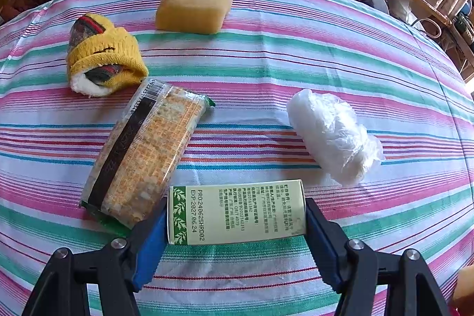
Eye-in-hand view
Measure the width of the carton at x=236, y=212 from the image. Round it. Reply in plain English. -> The estimated width of the carton at x=236, y=212 is 3 centimeters.
